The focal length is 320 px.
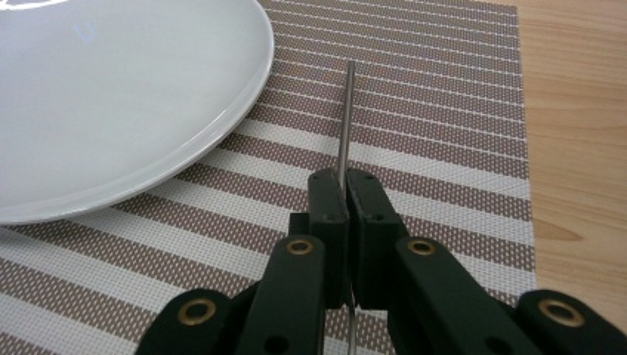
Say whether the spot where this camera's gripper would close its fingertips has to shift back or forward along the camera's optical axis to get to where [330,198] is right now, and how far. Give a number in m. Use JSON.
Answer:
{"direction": "back", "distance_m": 0.024}

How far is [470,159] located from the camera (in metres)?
0.158

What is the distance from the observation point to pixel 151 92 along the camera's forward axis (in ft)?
0.595

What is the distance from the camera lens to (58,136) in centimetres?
16.5

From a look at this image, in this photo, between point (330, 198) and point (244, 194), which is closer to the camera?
point (330, 198)

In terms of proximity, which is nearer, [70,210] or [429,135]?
[70,210]

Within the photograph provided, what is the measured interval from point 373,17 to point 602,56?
0.143 meters

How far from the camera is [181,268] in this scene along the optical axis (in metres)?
0.132

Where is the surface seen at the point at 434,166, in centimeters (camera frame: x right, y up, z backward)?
(5.9, 0.5, -15.6)

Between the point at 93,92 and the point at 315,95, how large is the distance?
12.7 centimetres

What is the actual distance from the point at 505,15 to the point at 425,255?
22.4 cm

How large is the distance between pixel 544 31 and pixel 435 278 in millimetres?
228

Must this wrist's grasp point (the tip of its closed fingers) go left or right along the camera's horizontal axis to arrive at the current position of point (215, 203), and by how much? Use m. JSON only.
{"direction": "left", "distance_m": 0.054}

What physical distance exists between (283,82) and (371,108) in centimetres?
5.5

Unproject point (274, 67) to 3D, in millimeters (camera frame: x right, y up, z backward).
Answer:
(-24, 67, -196)

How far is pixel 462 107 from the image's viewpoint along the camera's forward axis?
17.6 centimetres

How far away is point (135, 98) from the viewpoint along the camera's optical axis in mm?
179

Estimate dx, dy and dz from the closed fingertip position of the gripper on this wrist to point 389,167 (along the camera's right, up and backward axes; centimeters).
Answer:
(2.8, 1.1, -4.4)

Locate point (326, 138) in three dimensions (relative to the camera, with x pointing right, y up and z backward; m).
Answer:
(0.007, 0.020, -0.166)

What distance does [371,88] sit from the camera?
0.185 meters

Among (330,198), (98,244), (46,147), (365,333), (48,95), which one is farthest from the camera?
(48,95)

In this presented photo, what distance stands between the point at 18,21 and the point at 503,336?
0.985 feet

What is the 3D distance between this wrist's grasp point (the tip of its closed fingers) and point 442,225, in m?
0.057

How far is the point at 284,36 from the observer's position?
21.2 cm

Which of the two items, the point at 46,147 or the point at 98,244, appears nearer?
the point at 98,244

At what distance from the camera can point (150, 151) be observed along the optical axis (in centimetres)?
15.8

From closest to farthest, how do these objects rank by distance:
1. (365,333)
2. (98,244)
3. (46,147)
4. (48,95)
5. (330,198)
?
1. (330,198)
2. (365,333)
3. (98,244)
4. (46,147)
5. (48,95)
